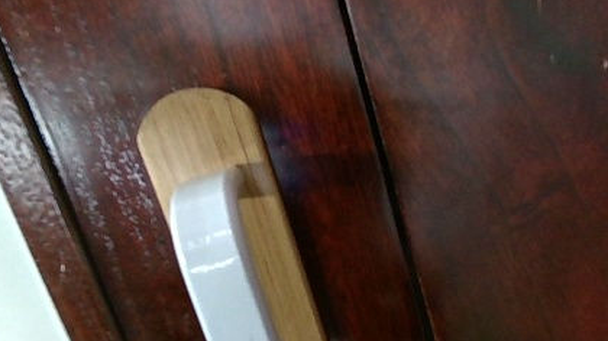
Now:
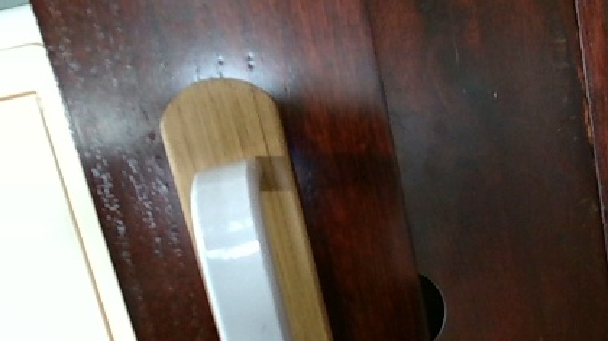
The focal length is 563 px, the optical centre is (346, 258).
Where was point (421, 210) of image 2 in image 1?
[484, 267]
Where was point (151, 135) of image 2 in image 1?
moved
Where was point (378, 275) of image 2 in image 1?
moved
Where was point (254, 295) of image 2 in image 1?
moved
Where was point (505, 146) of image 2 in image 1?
out of view
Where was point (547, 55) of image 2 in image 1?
out of view
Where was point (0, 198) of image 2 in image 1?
out of view
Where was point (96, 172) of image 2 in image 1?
moved
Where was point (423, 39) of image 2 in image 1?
out of view
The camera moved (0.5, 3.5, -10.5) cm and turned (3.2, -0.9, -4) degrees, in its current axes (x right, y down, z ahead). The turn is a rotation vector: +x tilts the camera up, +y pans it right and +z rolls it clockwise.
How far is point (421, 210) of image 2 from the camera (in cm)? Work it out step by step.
In image 1: (484, 267)
Lens distortion: small
Corrected for the turn = (484, 267) rotated by (-3.2, 0.9, 4) degrees = (492, 309)
Disparity in y = 309 − 210 = 99 px
Pixels from centre = 309 − 258 = 51 px
Depth = (focal length × move down − pixels from centre × move ahead) ÷ disparity = (563 × 3.5 − 51 × (-10.5)) ÷ 99 = (1970.5 − (-535.5)) ÷ 99 = 2506 ÷ 99 = 25.3 cm
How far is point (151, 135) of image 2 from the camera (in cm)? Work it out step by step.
In image 1: it moved, so can't triangulate
Depth by eye ≈ 13.8 cm
